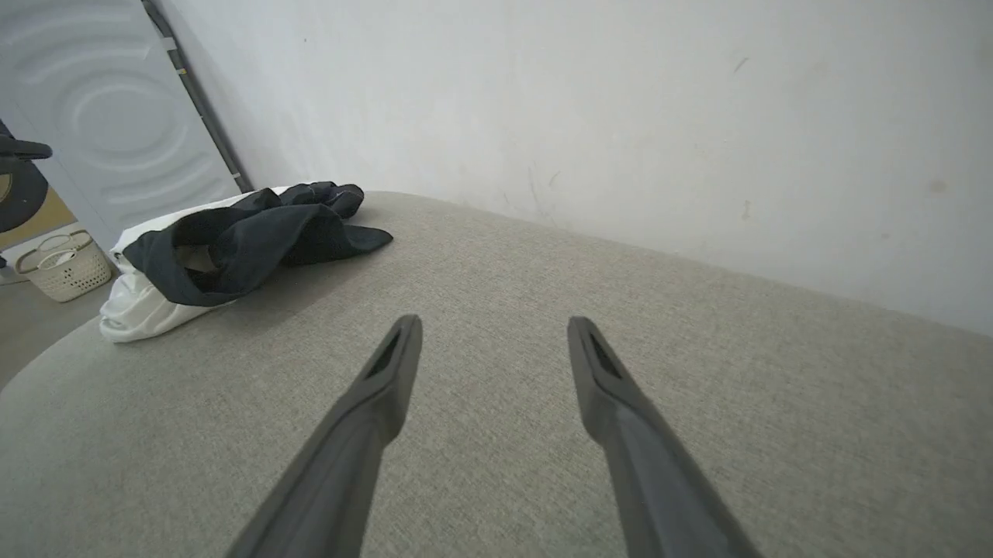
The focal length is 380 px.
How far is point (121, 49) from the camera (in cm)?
111.3
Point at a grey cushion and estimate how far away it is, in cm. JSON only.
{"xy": [822, 394], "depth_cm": 18.0}
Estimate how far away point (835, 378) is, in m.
0.187
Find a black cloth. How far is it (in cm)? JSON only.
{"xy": [284, 229], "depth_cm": 29.7}
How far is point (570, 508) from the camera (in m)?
0.151
